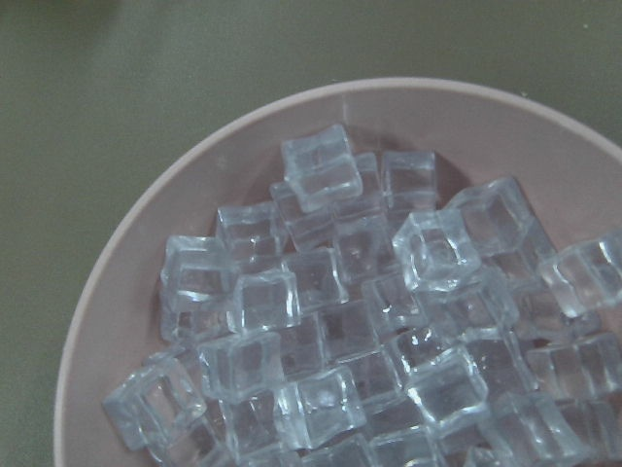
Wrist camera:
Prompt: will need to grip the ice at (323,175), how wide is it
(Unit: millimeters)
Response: Roughly 25 mm

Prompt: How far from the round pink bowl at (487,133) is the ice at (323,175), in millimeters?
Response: Roughly 56 mm

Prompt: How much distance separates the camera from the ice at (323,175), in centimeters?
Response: Roughly 16.2 cm

